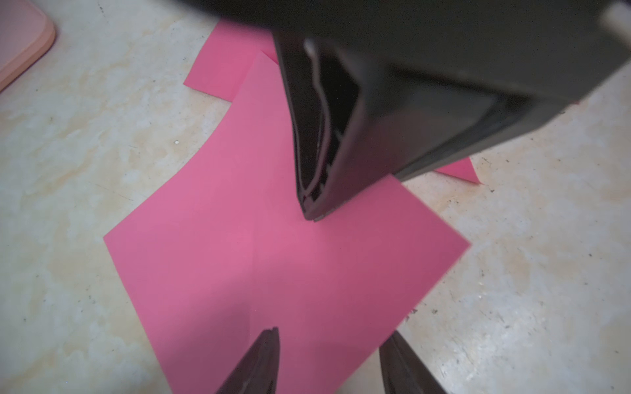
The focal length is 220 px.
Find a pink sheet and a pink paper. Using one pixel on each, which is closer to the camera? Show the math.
Pink sheet: pixel (222, 233), depth ~ 15.2 cm
Pink paper: pixel (235, 43), depth ~ 20.0 cm
Comparison: 15.2 < 20.0
Answer: pink sheet
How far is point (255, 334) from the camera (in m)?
0.13
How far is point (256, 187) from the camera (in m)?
0.16
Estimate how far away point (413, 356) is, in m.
0.07
